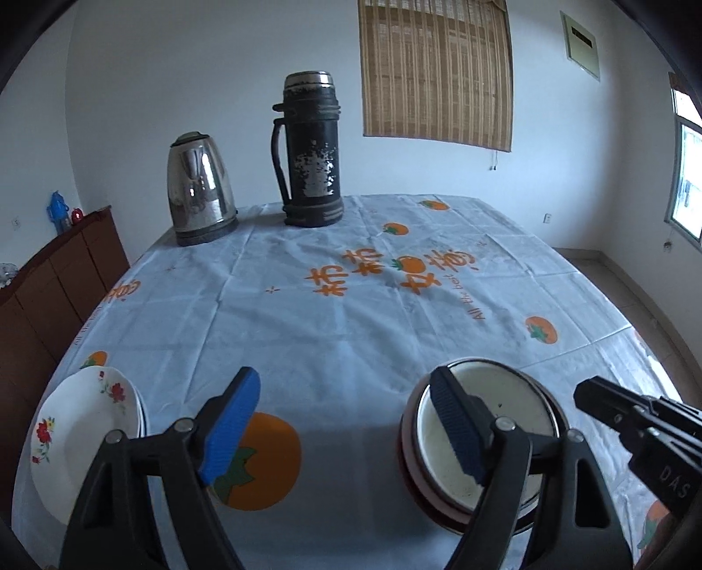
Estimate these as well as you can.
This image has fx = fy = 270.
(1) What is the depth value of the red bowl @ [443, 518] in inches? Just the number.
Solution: 3.6
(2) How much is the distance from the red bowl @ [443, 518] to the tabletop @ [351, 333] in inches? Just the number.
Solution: 8.6
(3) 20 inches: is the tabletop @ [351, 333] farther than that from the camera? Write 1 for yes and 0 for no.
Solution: 0
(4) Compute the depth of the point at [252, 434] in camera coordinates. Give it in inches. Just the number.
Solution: 7.8
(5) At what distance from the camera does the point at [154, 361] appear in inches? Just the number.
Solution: 10.2
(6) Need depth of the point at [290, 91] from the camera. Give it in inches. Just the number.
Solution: 15.4
